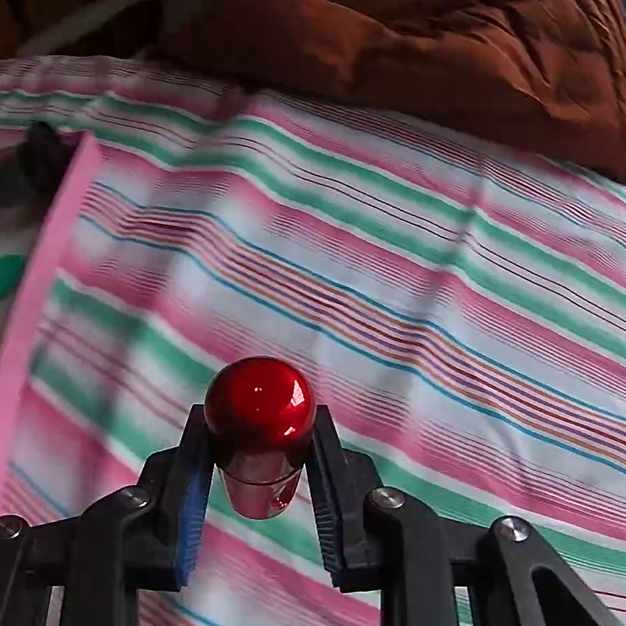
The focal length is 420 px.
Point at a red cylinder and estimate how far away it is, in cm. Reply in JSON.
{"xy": [261, 402], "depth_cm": 10.2}
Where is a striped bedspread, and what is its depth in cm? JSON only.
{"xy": [552, 344], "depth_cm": 20.6}
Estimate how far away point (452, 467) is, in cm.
17.5
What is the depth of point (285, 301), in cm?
22.8
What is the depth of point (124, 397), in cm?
18.9
